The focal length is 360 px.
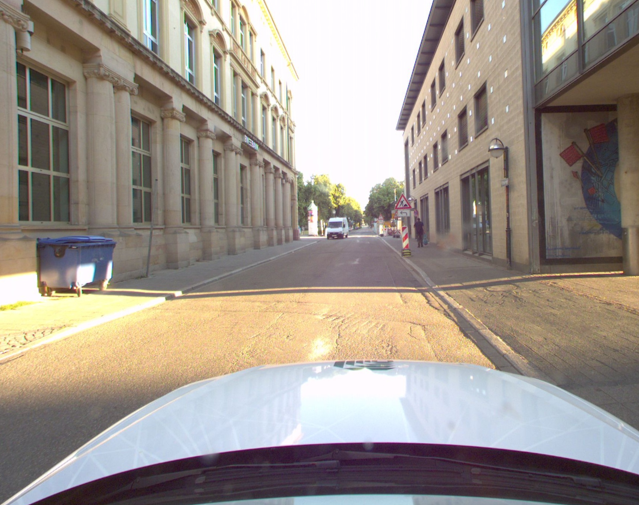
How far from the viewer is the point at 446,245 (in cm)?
1886

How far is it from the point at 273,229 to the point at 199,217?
11.1m

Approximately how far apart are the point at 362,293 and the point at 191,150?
1217cm

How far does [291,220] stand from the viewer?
34.9 m

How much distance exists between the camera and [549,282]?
7.51m

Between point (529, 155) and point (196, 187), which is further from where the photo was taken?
point (196, 187)

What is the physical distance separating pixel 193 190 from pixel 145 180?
302 cm

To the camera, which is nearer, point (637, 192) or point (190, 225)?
point (637, 192)

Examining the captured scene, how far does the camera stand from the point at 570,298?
6.07 metres

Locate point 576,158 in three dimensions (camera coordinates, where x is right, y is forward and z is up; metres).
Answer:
(6.51, 8.41, 2.34)

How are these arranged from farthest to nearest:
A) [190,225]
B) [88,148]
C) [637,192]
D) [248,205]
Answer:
[248,205] > [190,225] > [88,148] > [637,192]

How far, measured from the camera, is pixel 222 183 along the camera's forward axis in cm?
1983

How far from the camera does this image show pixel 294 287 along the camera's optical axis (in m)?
9.58

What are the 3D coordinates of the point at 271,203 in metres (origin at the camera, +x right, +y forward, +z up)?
(-3.59, 28.13, 3.71)

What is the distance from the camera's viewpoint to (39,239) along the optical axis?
29.3 ft

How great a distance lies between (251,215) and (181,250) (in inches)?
411

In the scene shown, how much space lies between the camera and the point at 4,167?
7.82 metres

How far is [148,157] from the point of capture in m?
13.9

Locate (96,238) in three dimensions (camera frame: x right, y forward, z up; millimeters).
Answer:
(-5289, 9352, 372)

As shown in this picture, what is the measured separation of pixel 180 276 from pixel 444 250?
1195cm

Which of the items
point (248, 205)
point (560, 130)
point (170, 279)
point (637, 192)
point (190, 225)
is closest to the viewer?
point (637, 192)

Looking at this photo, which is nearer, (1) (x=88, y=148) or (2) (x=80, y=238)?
(2) (x=80, y=238)

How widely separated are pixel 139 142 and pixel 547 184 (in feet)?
45.7
